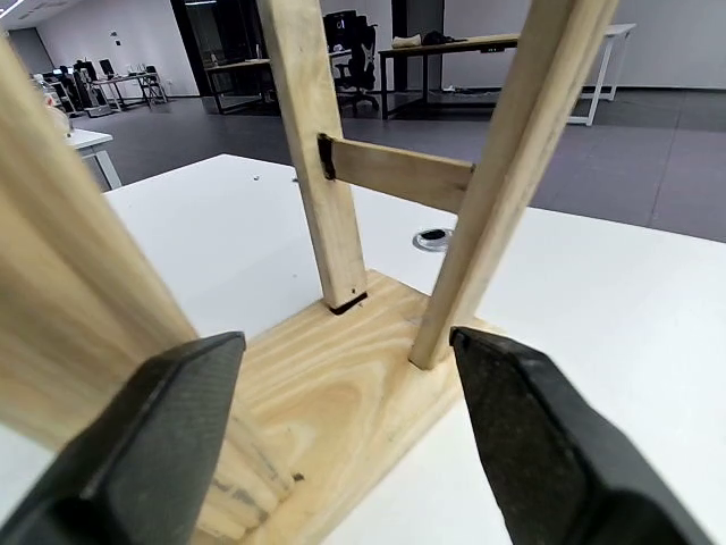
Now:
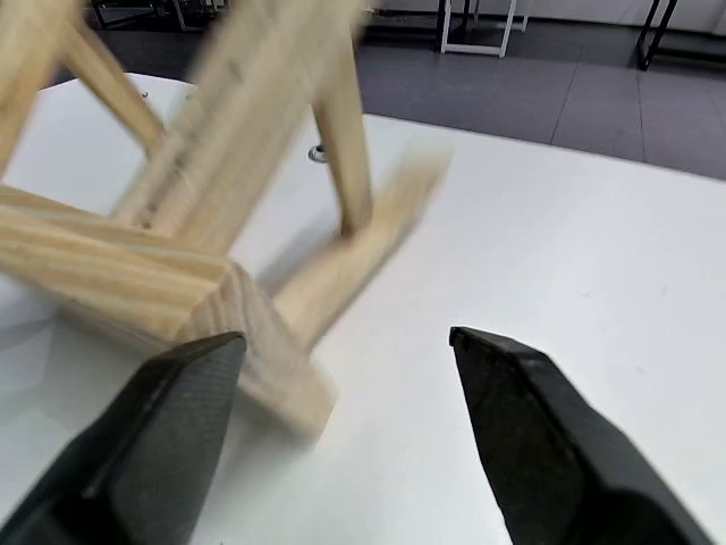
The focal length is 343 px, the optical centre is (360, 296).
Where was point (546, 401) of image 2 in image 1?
on the gripper
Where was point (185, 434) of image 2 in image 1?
on the gripper
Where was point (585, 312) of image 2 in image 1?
out of view
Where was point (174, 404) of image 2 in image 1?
on the gripper
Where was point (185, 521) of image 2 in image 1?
on the gripper
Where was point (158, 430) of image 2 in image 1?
on the gripper
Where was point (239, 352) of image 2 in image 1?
on the gripper
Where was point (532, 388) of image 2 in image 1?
on the gripper
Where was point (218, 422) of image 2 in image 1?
on the gripper
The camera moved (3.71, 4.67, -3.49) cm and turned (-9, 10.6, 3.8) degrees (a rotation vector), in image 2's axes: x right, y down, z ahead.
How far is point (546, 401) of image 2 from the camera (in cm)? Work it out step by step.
In image 1: it moves with the camera, so can't triangulate
Estimated depth: about 6.0 cm
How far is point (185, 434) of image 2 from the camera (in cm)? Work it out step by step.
In image 1: it moves with the camera, so can't triangulate
Estimated depth: about 6.8 cm
